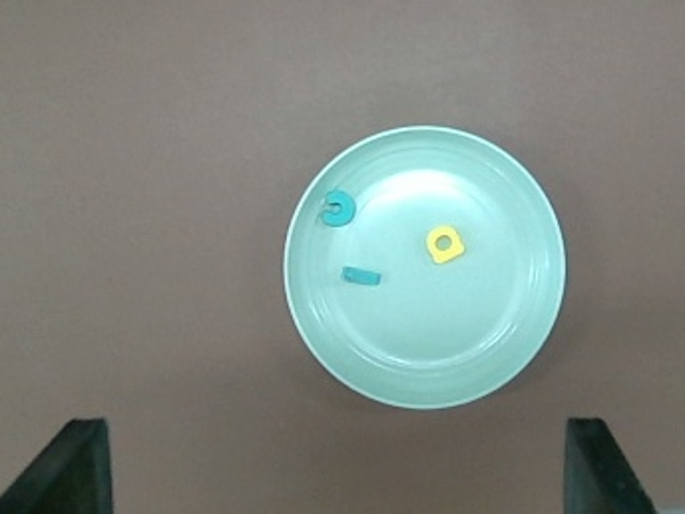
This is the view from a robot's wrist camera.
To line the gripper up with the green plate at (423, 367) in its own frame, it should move 34 millimetres to the right and 132 millimetres down.
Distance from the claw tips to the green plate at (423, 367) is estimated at 403 millimetres.
